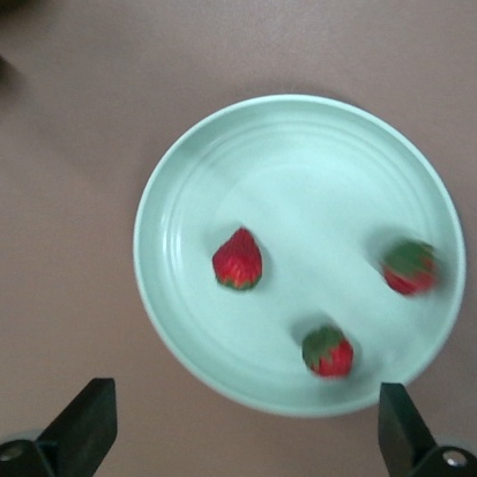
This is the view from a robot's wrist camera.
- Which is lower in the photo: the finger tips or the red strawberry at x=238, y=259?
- the finger tips
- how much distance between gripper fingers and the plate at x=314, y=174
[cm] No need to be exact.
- 15 cm
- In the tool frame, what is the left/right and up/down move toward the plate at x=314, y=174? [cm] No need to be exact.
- right: 3 cm; up: 9 cm
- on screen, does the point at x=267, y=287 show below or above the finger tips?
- above
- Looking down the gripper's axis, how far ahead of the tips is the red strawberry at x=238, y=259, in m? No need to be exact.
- 0.11 m
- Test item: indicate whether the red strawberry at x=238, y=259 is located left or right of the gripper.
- left
